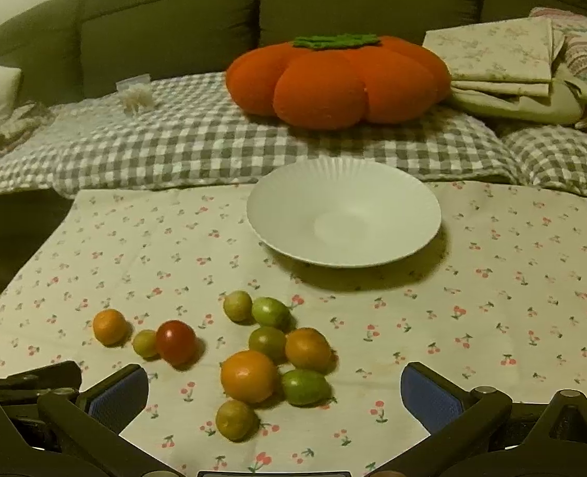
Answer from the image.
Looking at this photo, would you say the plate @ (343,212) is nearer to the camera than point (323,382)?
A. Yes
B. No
B. No
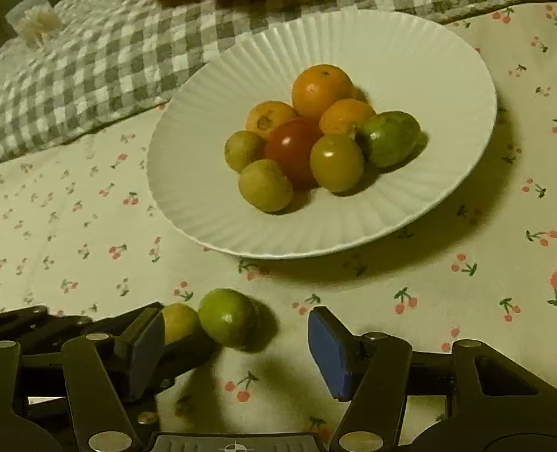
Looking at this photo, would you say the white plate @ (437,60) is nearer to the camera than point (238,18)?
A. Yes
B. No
A. Yes
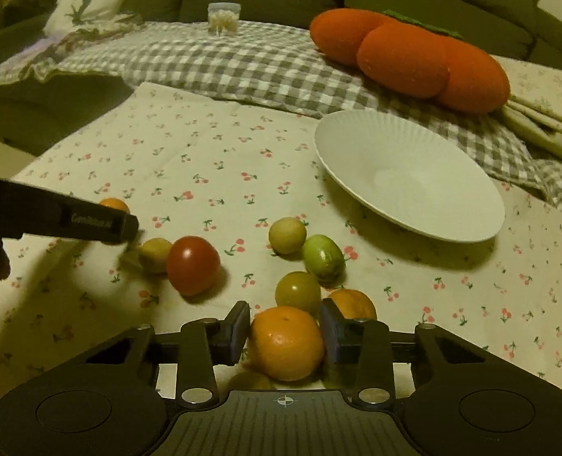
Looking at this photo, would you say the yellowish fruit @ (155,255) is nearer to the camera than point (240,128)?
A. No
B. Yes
B. Yes
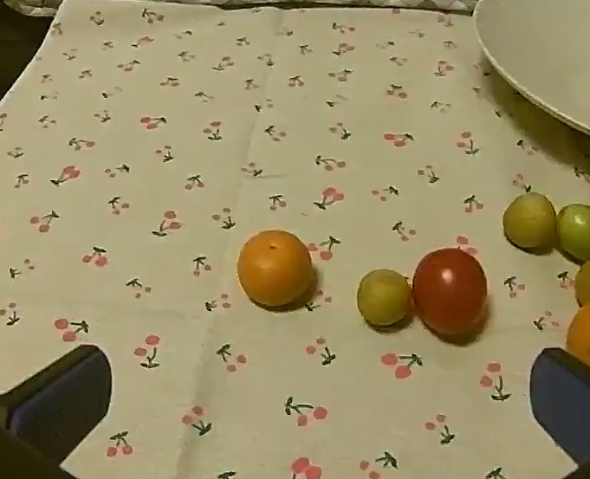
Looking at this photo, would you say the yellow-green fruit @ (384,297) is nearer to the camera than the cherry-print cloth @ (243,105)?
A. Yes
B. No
A. Yes
